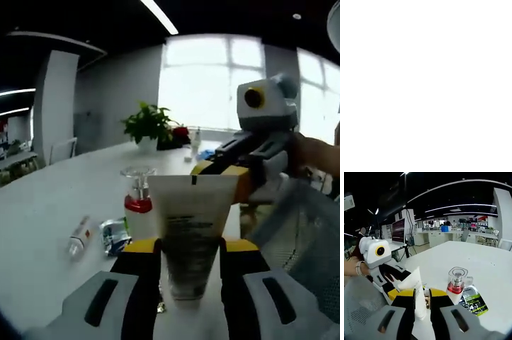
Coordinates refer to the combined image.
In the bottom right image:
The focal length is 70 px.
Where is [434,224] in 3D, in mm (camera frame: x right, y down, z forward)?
(535, -2366, 5164)

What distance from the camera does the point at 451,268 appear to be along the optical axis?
452 mm

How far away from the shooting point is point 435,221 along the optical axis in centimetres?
520.2

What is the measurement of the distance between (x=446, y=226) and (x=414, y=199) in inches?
92.09

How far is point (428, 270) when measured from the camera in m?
0.456

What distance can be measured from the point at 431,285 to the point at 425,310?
159mm

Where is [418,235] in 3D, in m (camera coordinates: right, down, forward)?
(-0.465, -1.045, 3.646)

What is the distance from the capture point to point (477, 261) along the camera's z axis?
47.0 centimetres

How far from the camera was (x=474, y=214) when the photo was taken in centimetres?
412.5

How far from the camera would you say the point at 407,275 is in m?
0.174

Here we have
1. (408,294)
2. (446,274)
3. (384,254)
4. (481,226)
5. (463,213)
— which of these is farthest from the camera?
(463,213)

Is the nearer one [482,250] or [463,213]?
[482,250]

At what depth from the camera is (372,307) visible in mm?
175

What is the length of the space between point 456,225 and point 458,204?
6.064 feet

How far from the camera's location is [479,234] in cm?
187.8

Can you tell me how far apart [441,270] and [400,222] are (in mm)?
555

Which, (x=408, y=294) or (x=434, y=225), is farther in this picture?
(x=434, y=225)
